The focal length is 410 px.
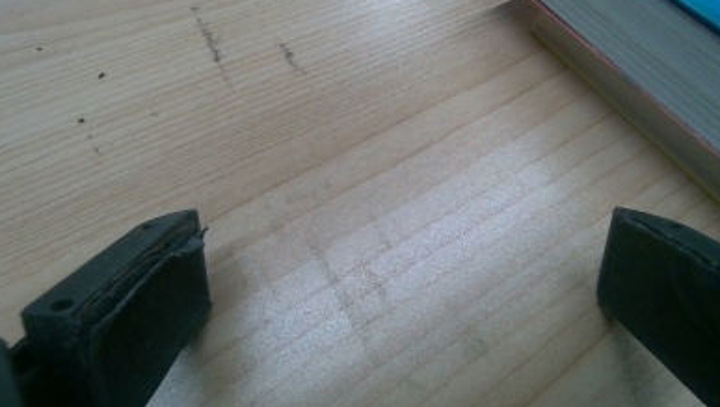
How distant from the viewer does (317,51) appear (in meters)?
0.13

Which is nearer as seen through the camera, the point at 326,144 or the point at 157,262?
the point at 157,262

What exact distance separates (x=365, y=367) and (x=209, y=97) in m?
0.09

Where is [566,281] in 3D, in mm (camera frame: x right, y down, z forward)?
(50, 19, 98)

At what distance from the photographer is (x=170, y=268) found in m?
0.07

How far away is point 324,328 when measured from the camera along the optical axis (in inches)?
3.71

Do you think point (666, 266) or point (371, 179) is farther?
point (371, 179)

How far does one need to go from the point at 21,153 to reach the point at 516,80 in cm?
15.0

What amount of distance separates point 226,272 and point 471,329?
2.39 inches

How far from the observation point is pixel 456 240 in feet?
0.34

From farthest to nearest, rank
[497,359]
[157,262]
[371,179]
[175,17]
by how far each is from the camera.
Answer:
1. [175,17]
2. [371,179]
3. [497,359]
4. [157,262]

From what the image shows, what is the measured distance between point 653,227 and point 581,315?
31 millimetres

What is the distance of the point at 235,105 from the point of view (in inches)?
4.84

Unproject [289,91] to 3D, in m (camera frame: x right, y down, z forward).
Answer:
(-0.022, -0.035, 0.125)

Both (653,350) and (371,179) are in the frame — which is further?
(371,179)

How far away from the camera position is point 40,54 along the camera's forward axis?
0.435 ft

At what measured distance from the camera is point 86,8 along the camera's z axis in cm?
14.2

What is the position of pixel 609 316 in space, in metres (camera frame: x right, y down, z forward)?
(0.059, 0.027, 0.095)

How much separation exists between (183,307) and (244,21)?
0.10 metres

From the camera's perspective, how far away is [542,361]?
3.56 inches

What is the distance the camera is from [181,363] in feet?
0.30

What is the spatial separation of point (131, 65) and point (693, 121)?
159mm

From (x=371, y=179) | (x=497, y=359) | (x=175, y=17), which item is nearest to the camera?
(x=497, y=359)
